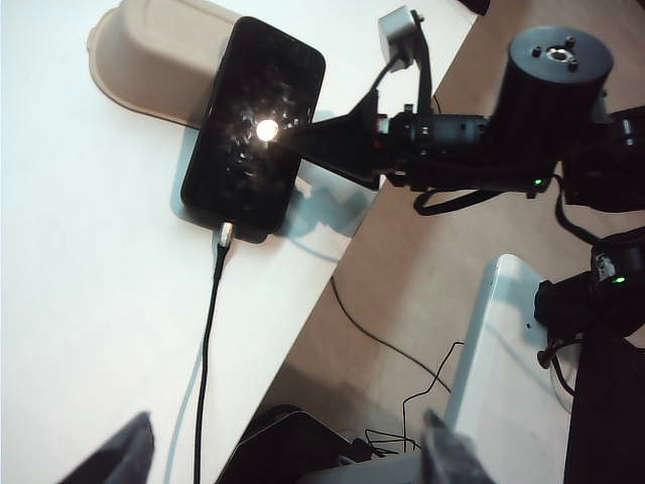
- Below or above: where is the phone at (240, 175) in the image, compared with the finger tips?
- In the image, the phone at (240, 175) is above the finger tips.
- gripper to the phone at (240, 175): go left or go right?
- I'd say left.
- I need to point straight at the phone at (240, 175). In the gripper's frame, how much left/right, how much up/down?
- Go 0.065 meters left and 0.049 meters down.
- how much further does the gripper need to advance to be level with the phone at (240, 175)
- 0.275 meters along the approach axis.
